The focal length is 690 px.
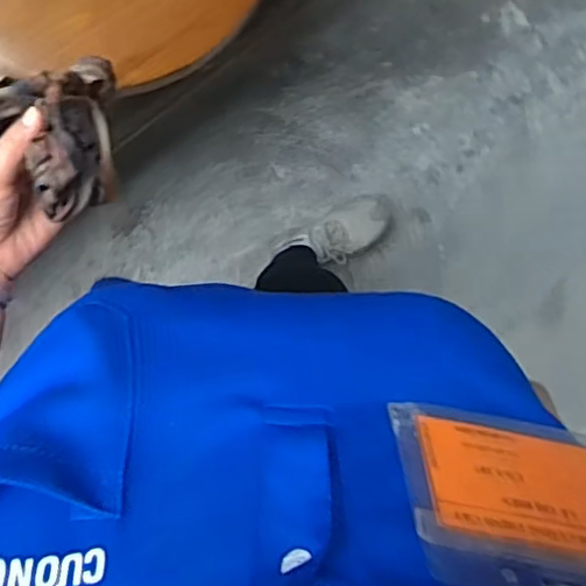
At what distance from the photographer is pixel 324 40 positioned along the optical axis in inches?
57.14

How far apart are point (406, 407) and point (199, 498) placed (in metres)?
0.100

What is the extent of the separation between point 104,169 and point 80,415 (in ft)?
0.928

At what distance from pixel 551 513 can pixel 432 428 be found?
0.169 ft

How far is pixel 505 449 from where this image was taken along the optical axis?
12.08 inches

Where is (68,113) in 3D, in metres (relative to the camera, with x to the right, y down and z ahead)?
(-0.164, -0.131, 0.480)

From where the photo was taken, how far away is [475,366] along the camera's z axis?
358 mm

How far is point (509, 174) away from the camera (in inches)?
62.00

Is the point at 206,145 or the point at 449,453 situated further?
the point at 206,145

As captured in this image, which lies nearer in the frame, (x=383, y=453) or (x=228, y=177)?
(x=383, y=453)

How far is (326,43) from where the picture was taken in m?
1.457

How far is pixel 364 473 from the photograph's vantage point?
0.278 meters

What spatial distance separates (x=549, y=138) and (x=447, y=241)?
0.332m

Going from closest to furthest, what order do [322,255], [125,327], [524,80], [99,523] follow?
[99,523] < [125,327] < [322,255] < [524,80]

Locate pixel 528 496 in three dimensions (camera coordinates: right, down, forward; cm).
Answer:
(9.0, 7.8, 29.0)

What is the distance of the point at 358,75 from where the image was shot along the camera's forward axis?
1.501 metres

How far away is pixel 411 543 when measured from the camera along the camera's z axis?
25.6 centimetres

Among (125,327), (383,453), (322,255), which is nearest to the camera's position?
(383,453)

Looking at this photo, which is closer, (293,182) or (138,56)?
(138,56)

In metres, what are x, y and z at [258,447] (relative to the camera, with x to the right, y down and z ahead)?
(-0.015, 0.062, 0.287)

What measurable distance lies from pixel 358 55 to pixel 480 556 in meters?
1.372

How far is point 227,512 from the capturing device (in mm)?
265

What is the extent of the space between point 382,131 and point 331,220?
0.905ft
